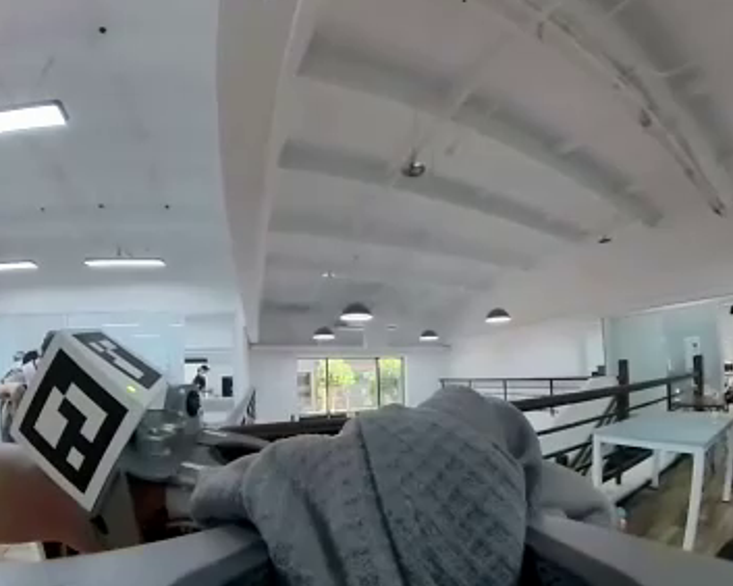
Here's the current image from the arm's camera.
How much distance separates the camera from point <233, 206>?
6.0 ft
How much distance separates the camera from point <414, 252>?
20.1 ft
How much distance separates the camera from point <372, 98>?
9.4 ft
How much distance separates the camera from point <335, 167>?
12.7 ft
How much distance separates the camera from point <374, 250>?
20.1 ft
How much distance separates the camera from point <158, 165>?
11.9 ft
